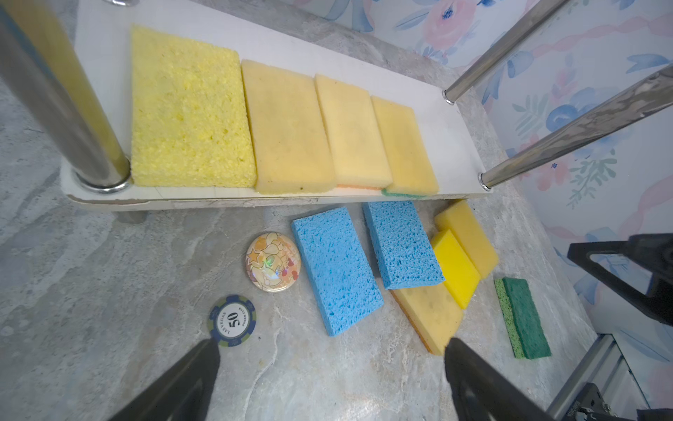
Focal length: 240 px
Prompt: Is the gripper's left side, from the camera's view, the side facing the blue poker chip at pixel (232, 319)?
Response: Yes

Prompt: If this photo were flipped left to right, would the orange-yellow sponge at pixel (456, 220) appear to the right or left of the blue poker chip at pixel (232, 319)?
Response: Left

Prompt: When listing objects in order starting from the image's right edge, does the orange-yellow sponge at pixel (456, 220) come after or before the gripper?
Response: Before

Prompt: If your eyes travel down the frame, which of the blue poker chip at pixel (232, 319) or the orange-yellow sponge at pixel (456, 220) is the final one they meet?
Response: The blue poker chip

